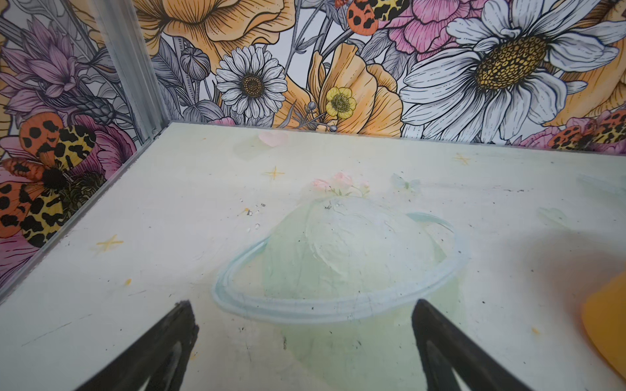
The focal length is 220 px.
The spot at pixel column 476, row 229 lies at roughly 0.29 metres from the camera.
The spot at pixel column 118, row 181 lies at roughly 0.28 metres from the camera.
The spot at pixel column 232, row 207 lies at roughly 0.27 metres from the camera.
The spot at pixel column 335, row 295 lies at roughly 0.21 metres from the camera.
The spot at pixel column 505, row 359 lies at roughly 0.19 metres from the camera.
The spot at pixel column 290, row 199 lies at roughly 0.29 metres from the camera.
